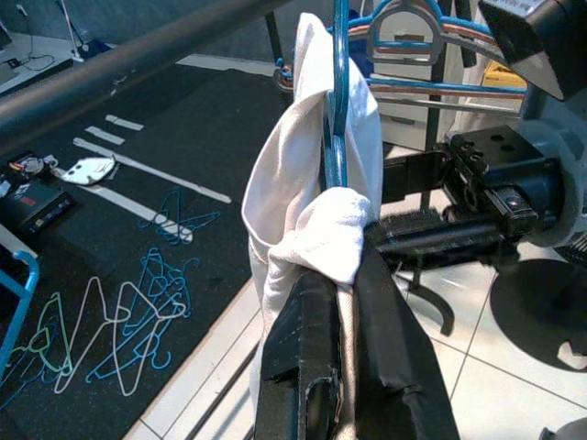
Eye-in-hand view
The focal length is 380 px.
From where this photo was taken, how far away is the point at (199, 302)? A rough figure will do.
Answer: 113 cm or so.
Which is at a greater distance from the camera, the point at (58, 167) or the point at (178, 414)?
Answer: It would be the point at (58, 167).
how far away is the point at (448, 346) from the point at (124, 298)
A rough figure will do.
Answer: The distance is about 99 cm.
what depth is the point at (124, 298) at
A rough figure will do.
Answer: It's roughly 117 cm from the lens.
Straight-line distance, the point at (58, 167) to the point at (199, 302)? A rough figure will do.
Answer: Roughly 110 cm.
